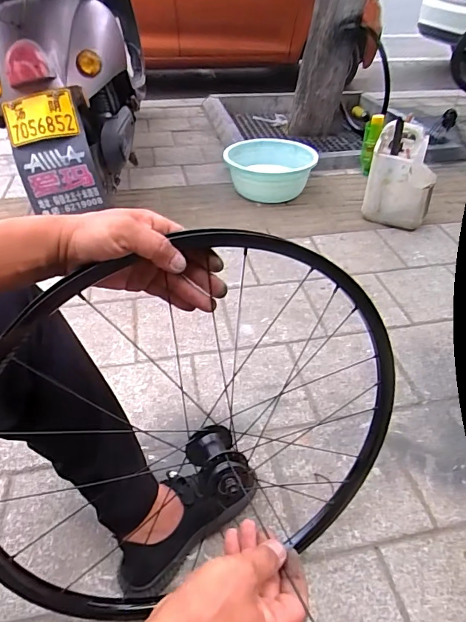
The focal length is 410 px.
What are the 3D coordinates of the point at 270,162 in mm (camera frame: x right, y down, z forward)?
(149, -592, 1650)

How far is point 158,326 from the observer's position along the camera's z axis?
1090mm

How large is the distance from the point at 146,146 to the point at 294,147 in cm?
80.4

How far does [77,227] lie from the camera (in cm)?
38.3

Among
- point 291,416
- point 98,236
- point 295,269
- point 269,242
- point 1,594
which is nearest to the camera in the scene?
point 98,236

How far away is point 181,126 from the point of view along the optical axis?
2.355 meters

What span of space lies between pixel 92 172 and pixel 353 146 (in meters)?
1.497

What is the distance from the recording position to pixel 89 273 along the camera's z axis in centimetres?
39.7

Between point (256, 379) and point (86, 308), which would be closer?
point (256, 379)

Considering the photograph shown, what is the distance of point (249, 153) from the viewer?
1.651 metres

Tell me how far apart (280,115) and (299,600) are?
96.10 inches

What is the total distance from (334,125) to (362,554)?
231.9 centimetres

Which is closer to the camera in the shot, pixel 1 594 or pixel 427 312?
pixel 1 594

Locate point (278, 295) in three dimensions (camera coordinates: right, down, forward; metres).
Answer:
(0.130, -0.043, 1.182)

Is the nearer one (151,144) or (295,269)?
(295,269)

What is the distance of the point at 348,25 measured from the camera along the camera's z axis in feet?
6.421

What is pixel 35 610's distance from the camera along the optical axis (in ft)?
2.061

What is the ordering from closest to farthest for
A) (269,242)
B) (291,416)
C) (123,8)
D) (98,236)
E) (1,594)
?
(98,236), (269,242), (1,594), (291,416), (123,8)

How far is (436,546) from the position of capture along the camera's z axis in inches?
27.44

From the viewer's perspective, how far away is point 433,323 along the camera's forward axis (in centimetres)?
109.8

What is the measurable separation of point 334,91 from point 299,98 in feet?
0.620

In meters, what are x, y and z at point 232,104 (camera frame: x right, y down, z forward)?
(-0.002, -1.236, 2.481)

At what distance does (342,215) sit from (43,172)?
101.1 cm
